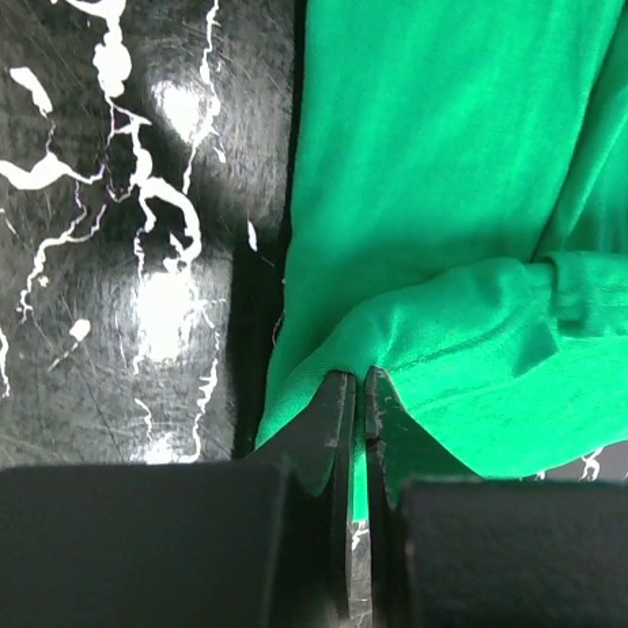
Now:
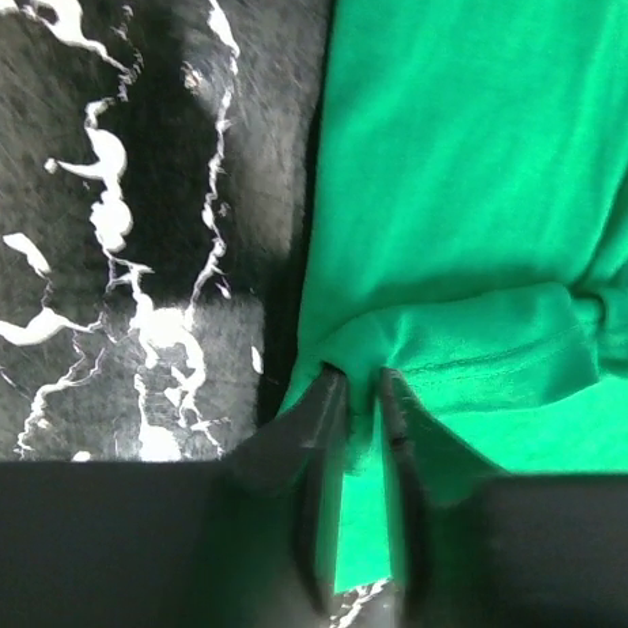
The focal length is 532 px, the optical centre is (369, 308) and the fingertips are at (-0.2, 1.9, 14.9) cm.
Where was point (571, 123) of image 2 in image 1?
[546, 7]
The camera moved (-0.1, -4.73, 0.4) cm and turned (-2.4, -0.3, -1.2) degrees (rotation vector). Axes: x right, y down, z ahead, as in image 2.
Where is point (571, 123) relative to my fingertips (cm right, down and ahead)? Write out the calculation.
Same point in image 1: (546, 7)
Lens distortion: small
Corrected for the turn = (546, 7) rotated by (2.4, 0.3, 1.2) degrees = (560, -20)
Parallax in y = -20 - 123 = -143 px
Pixels from centre = -20 - 308 = -328 px
Depth = (focal length × move down - pixels from centre × move ahead) / parallax = (532 × (-4.73) - (-328) × 0.4) / (-143) = (-2516.36 - (-131.2)) / (-143) = -2385.16 / (-143) = 16.7 cm
Right of the camera = (x - centre x) × depth / focal length = (571 - 369) × 16.7 / 532 = 6.3 cm
Down from the camera = (y - centre y) × depth / focal length = (123 - 308) × 16.7 / 532 = -5.8 cm
Offset = (right, down, depth) - fingertips = (6.3, -5.8, 16.7) - (-0.2, 1.9, 14.9) = (6.5, -7.7, 1.8) cm
Would closing now pinch that exact spot? no
